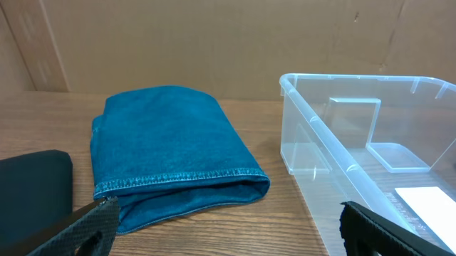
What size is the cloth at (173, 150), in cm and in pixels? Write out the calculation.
True span ≈ 20.5 cm
Edges: (93, 170), (237, 135)
Apparent span = √((237 - 93)² + (170 - 135)²) = 148 px
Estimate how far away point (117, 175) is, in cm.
26.1
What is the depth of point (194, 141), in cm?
33.1
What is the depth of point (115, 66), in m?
0.581
